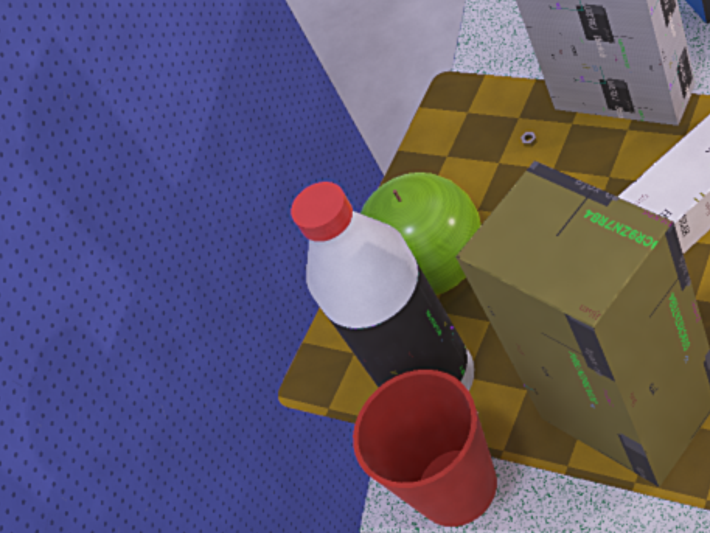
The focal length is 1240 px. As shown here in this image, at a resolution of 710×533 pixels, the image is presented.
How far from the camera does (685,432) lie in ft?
2.294

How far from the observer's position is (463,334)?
81.2 centimetres

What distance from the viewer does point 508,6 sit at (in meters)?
0.973

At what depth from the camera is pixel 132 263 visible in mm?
1073

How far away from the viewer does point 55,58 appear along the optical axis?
3.239 ft

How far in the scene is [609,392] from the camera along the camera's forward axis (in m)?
0.627

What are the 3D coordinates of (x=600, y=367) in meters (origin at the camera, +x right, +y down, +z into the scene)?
(0.121, 0.050, 0.606)

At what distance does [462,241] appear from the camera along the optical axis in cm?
79.0

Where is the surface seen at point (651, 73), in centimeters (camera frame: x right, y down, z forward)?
(19.6, -12.8, 80.8)

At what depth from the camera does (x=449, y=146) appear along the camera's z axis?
910 mm

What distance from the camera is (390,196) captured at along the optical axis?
799mm
